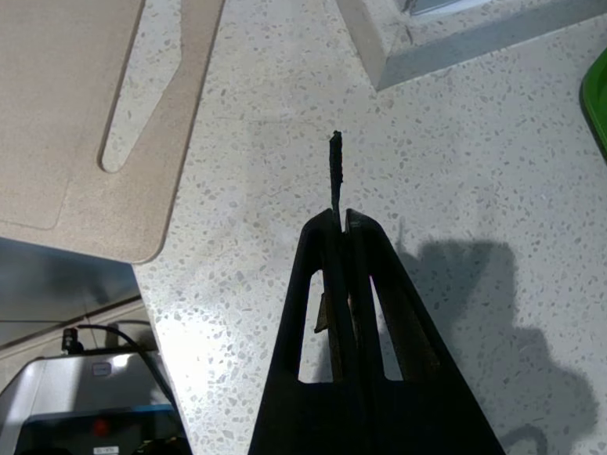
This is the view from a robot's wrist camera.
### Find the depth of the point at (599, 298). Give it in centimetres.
The camera is 28.4 cm from the point at (599, 298).

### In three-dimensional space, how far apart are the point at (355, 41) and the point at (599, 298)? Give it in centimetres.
That's roughly 20.0 cm.

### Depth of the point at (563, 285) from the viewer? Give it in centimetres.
28.4 cm.

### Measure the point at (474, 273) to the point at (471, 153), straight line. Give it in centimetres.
Around 7.0 cm, point to point.

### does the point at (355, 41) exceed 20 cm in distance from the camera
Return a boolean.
true

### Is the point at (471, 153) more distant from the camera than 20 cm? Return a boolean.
true

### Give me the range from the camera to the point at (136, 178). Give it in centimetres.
Close to 28.3 cm.

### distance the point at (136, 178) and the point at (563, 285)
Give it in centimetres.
Estimated: 24.6 cm.

